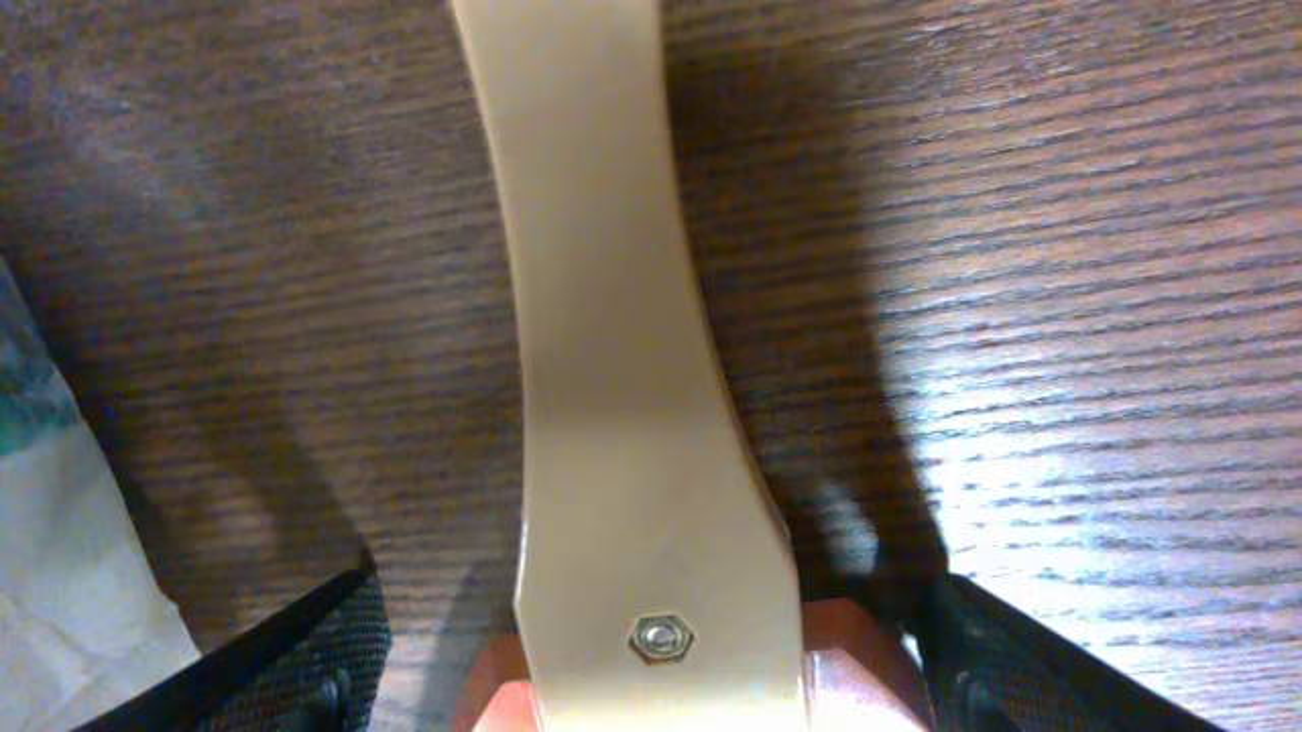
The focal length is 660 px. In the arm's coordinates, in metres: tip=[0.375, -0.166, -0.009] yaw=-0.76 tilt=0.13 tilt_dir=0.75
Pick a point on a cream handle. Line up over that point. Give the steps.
Cream handle: pixel (590, 306)
Spot straight below the gripper: (643, 605)
Error right in the picture: about -0.005 m
Error up in the picture: about 0.048 m
Picture right, in the arm's axes = (cos(yaw), sin(yaw)) = (cos(-0.76), sin(-0.76)) = (0.725, -0.689)
Picture up, in the arm's axes = (-sin(yaw), cos(yaw)) = (0.689, 0.725)
Move = error right * picture right + error up * picture up = -0.005 * (0.725, -0.689) + 0.048 * (0.689, 0.725) = (0.029, 0.038) m
Target = tip + move = (0.375, -0.166) + (0.029, 0.038) = (0.404, -0.128) m
Distance to move = sqrt(0.029^2 + 0.038^2) = 0.048 m
Lined up before moving (within 0.02 m)? 0.048 >= 0.02, so no
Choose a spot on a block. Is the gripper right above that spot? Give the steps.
Block: pixel (855, 682)
Spot straight below the gripper: (643, 605)
Error right in the picture: about 0.025 m
Error up in the picture: about 0.001 m
Picture right, in the arm's axes = (cos(yaw), sin(yaw)) = (cos(-0.76), sin(-0.76)) = (0.725, -0.689)
Picture up, in the arm's axes = (-sin(yaw), cos(yaw)) = (0.689, 0.725)
Move = error right * picture right + error up * picture up = 0.025 * (0.725, -0.689) + 0.001 * (0.689, 0.725) = (0.019, -0.017) m
Target = tip + move = (0.375, -0.166) + (0.019, -0.017) = (0.394, -0.183) m
Distance to move = sqrt(0.019^2 + (-0.017)^2) = 0.025 m
Lined up (within 0.02 m)? 0.025 >= 0.02, so no
